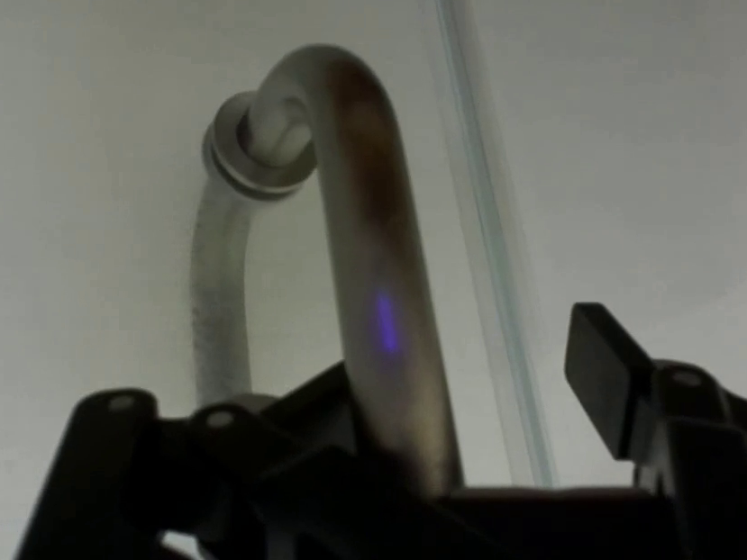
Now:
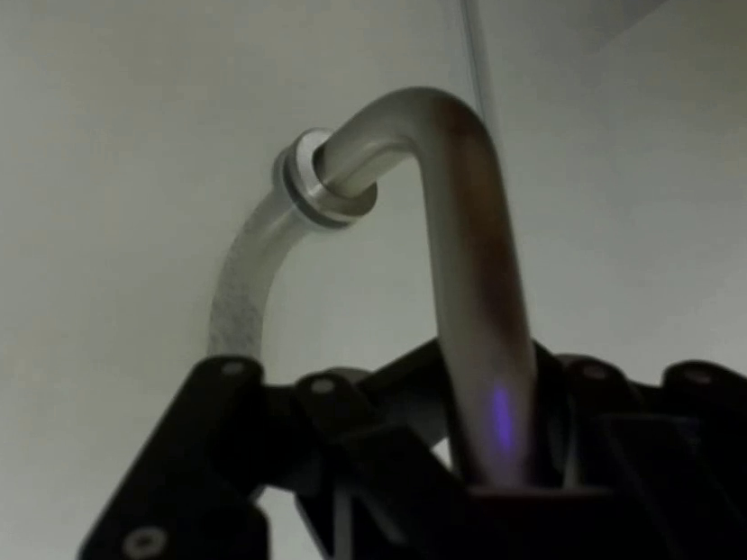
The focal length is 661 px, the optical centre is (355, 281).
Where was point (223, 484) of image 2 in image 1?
on the gripper
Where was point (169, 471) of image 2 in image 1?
on the gripper
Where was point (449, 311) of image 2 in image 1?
moved
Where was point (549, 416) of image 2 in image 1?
on the gripper
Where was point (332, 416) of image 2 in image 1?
on the gripper
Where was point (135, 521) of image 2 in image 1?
on the gripper
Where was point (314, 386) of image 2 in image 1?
on the gripper
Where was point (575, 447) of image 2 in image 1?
on the gripper
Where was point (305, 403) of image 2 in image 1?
on the gripper
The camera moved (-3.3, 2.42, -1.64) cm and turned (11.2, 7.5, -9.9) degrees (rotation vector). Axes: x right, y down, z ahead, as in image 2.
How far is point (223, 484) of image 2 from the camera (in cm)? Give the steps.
In image 1: it moves with the camera, so can't triangulate
Estimated depth ≈ 9.5 cm
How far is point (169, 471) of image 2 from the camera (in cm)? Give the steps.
In image 1: it moves with the camera, so can't triangulate
Estimated depth ≈ 9.9 cm
